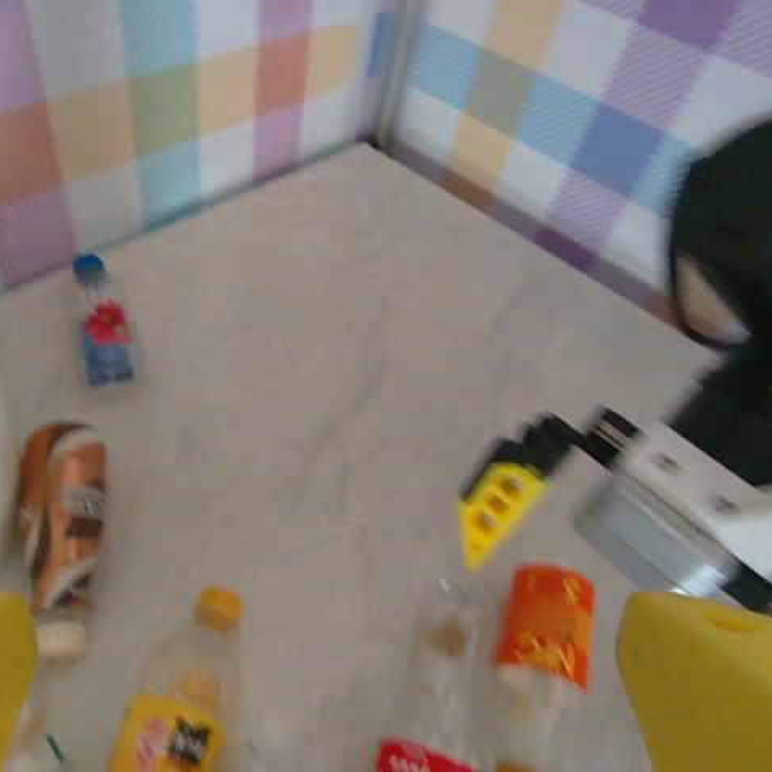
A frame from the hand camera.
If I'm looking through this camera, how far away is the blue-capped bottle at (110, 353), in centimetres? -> 54.6 centimetres
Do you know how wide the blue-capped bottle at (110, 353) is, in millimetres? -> 44 millimetres
